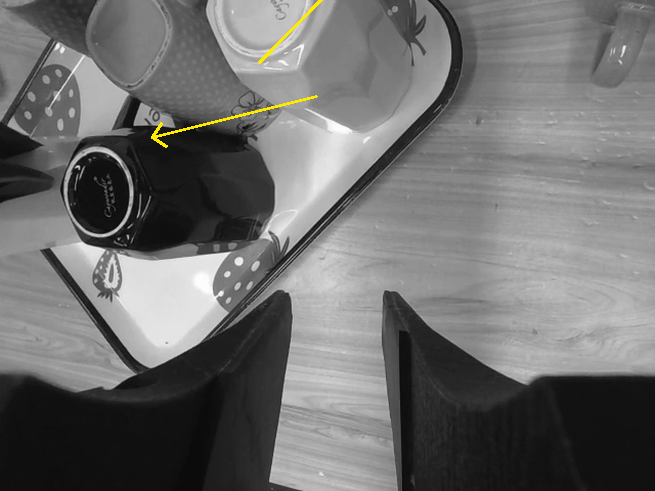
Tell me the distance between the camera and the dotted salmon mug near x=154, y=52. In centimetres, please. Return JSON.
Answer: {"value_cm": 21.4}
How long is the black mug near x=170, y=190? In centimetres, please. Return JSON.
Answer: {"value_cm": 12.7}
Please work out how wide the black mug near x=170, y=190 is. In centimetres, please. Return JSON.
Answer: {"value_cm": 6.8}
